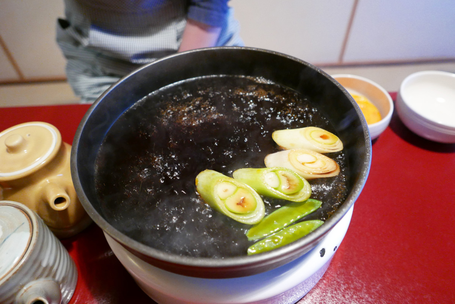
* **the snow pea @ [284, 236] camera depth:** 251 mm
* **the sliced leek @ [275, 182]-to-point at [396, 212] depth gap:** 77 mm
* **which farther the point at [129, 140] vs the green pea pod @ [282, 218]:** the point at [129, 140]
